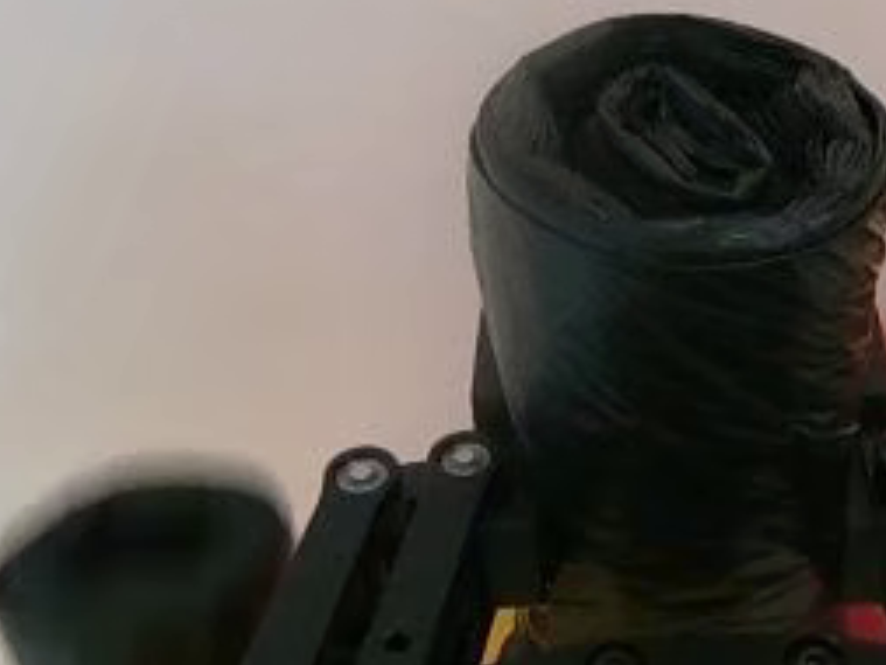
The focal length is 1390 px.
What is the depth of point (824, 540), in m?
0.15
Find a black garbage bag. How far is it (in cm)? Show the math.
Position in the image: (684, 173)
Opposite edges: (486, 339), (874, 309)
Size in pixels = √((874 - 486)² + (339 - 309)²) = 389 px
True size ≈ 4.1 cm
Depth = focal length · true size / size in pixels = 1390 · 4.1 / 389 = 14.7 cm
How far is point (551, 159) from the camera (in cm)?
14.1
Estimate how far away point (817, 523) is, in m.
0.15
